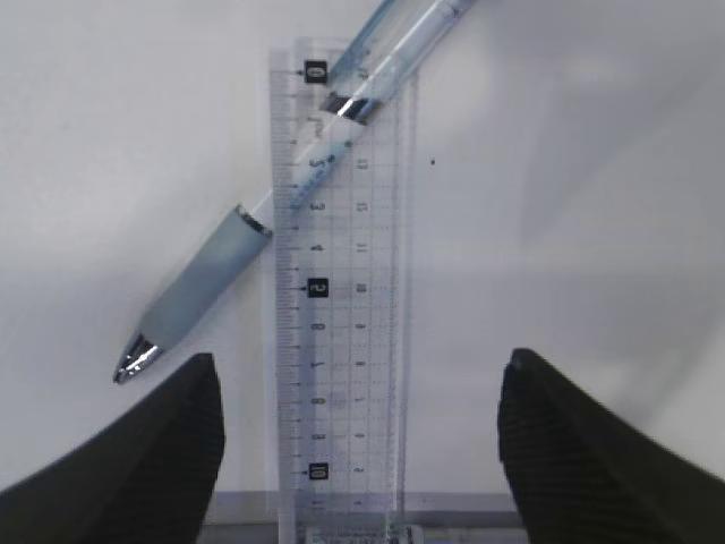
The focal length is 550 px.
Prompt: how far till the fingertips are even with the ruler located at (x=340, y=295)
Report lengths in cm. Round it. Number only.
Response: 2

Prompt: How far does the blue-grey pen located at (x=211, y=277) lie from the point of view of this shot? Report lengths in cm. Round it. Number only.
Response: 14

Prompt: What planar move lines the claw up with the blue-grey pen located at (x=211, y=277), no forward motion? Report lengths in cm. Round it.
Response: left: 4, then up: 1

